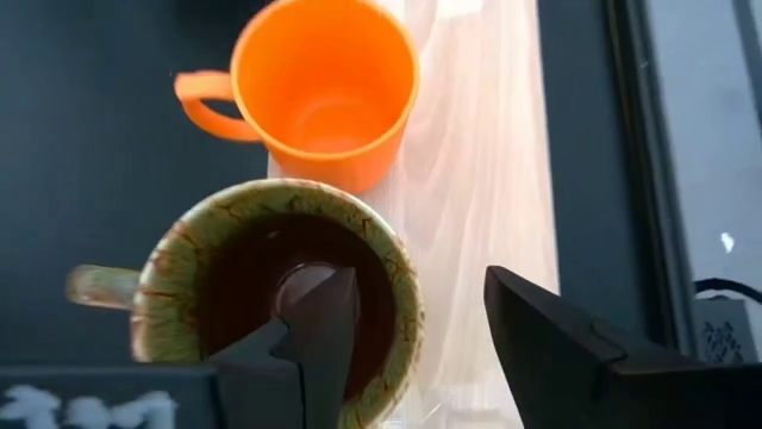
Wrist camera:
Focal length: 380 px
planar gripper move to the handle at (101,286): left: 0.123 m, down: 0.024 m
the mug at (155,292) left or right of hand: left
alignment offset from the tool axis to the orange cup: left: 0.054 m, up: 0.047 m
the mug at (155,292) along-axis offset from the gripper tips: 0.022 m
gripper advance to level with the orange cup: 0.173 m
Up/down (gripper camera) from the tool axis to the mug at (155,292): down
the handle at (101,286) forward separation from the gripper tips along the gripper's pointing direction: 0.035 m
